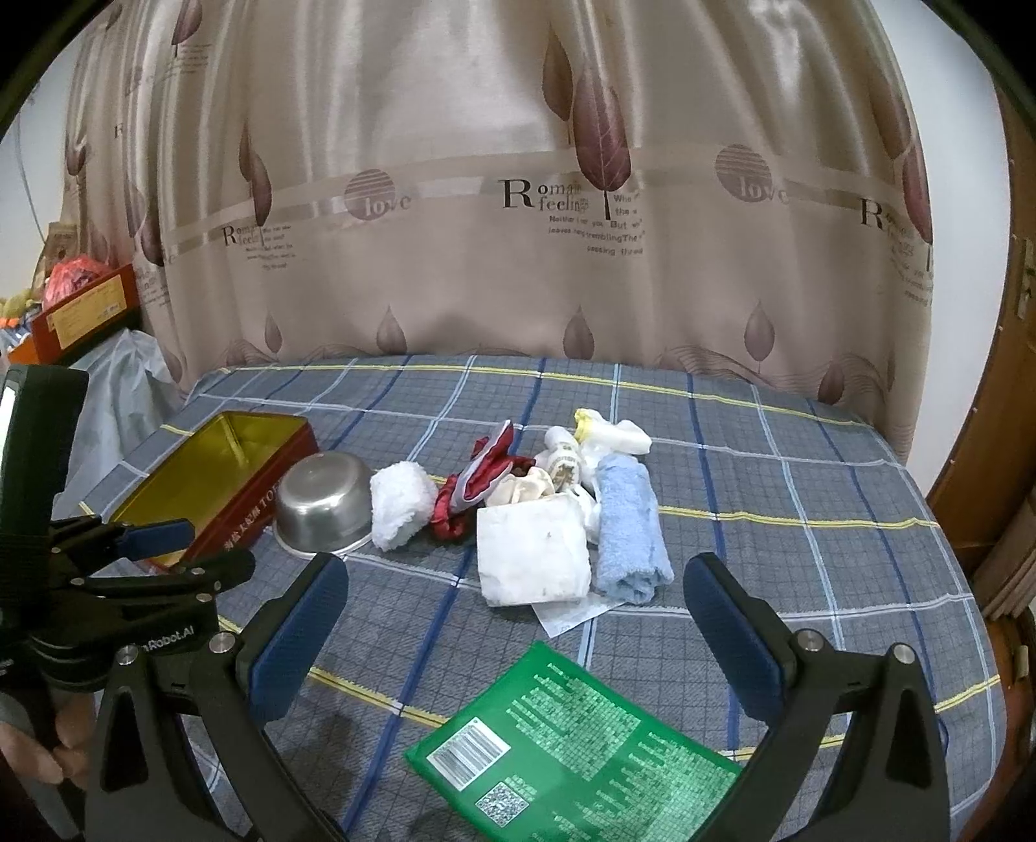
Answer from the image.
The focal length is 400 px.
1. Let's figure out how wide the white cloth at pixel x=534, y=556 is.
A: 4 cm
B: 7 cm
B: 7 cm
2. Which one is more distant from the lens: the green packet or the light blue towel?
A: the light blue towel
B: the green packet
A: the light blue towel
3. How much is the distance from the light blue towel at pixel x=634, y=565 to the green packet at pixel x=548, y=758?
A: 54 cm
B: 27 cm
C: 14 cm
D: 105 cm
C: 14 cm
